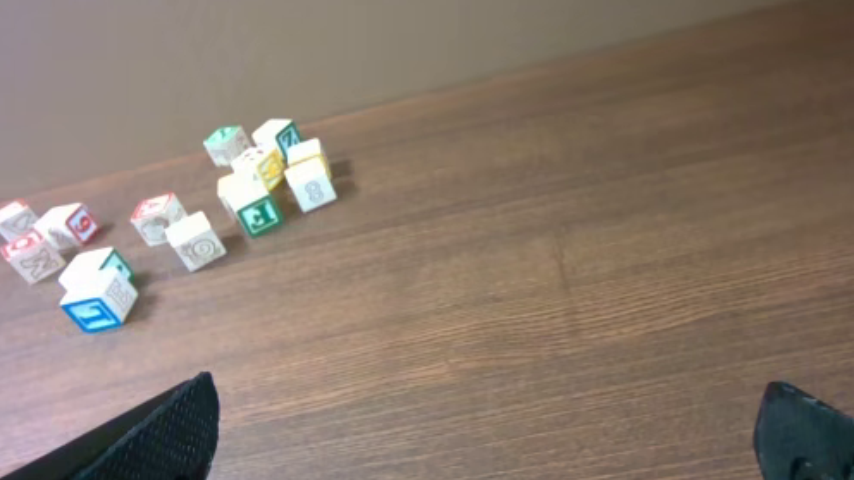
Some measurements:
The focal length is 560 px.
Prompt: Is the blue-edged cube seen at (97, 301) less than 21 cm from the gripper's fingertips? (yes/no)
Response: no

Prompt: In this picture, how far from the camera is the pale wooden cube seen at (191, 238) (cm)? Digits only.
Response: 42.1

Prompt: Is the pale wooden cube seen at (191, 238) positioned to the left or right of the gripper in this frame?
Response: left

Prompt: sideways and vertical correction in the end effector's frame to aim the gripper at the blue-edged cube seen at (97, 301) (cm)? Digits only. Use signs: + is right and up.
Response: (-27.2, -15.0)

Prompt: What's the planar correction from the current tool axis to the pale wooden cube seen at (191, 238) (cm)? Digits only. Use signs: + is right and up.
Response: (-22.5, -12.7)

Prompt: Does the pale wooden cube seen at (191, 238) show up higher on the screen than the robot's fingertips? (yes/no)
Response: yes

